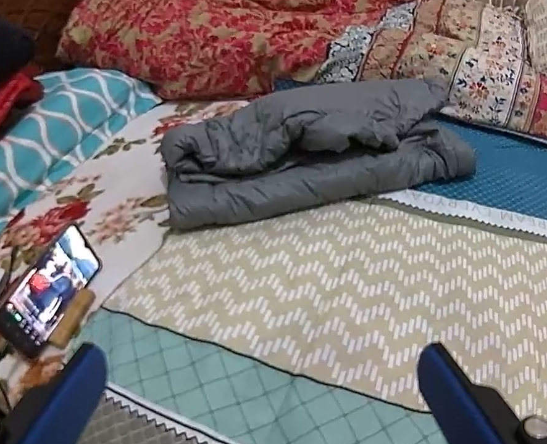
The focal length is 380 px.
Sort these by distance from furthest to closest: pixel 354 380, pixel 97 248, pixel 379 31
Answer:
1. pixel 379 31
2. pixel 97 248
3. pixel 354 380

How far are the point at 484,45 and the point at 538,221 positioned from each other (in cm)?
56.9

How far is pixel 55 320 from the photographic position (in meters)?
0.365

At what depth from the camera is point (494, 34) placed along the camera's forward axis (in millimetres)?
805

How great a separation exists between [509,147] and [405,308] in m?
0.462

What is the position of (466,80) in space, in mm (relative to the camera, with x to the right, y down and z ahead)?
(383, -286, 652)

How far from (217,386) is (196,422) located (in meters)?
0.037

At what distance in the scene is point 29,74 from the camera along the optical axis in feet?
2.047

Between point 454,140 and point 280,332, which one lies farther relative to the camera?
point 454,140

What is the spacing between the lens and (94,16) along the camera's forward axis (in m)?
0.817

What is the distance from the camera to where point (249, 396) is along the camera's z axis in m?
0.299

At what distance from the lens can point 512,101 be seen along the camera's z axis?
2.030 ft

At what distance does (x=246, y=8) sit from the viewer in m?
0.924

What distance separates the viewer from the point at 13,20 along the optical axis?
2.394 ft

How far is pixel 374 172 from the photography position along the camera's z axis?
19.34 inches

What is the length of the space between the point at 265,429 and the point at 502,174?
535 mm

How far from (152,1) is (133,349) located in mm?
934

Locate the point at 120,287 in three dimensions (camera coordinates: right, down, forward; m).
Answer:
(-0.177, 0.074, 0.411)

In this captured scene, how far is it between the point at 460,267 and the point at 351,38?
0.560 metres

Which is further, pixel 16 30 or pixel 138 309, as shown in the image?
pixel 16 30

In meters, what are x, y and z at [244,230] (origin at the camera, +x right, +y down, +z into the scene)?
(-0.035, 0.011, 0.473)

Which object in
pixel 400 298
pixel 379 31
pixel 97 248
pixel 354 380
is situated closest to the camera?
pixel 354 380

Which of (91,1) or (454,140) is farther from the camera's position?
(91,1)
